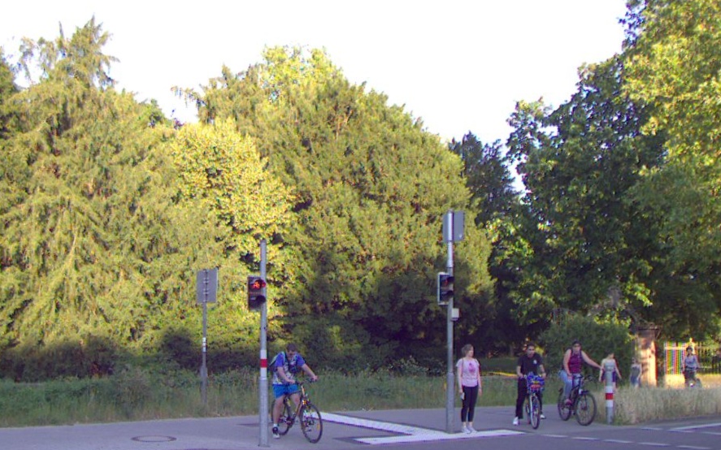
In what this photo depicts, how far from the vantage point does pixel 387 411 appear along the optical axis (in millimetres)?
18851

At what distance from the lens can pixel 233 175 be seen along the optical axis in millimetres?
39103

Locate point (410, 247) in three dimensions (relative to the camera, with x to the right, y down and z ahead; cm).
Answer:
(228, 105, 3924)

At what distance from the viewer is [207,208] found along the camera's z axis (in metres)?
35.8

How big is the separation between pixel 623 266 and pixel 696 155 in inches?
1005

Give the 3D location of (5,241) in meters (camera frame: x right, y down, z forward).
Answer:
(-14.95, 0.54, 32.08)

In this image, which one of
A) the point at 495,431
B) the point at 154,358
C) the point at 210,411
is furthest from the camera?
the point at 154,358

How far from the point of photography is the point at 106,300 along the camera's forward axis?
32.0m

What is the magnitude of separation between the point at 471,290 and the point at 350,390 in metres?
20.1

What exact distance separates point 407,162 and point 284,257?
7509 mm

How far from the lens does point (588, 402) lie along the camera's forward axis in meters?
18.6

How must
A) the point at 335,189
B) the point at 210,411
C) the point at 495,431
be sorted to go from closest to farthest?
the point at 495,431, the point at 210,411, the point at 335,189

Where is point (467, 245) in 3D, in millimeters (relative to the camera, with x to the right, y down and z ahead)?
(5068, 1023, 40553)

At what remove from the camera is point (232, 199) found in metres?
38.3

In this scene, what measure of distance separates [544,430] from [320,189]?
88.4 ft

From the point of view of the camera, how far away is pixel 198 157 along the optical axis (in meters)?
39.3

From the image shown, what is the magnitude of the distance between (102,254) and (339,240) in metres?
11.6

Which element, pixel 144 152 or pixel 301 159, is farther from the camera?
pixel 301 159

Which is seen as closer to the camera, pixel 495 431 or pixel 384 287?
pixel 495 431

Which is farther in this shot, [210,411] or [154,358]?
[154,358]

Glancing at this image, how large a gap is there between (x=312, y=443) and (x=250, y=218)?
25907 mm

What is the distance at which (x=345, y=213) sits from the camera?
39.6m

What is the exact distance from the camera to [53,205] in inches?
1328
